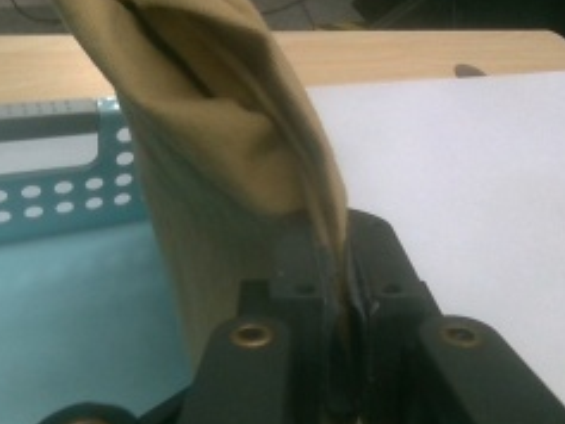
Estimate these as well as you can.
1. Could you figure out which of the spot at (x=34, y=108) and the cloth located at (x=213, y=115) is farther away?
The spot at (x=34, y=108) is further.
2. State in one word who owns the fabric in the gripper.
Unknown.
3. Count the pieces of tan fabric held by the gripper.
There is one piece of tan fabric.
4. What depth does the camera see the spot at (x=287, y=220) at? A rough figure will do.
108 mm from the camera.
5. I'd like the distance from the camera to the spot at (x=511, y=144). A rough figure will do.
It's about 481 mm away.
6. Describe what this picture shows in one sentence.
A dark robotic gripper holds a piece of tan cloth above a table, with a teal plastic basket on the left and a white surface on the right.
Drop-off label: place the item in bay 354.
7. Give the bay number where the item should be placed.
Bay 354.
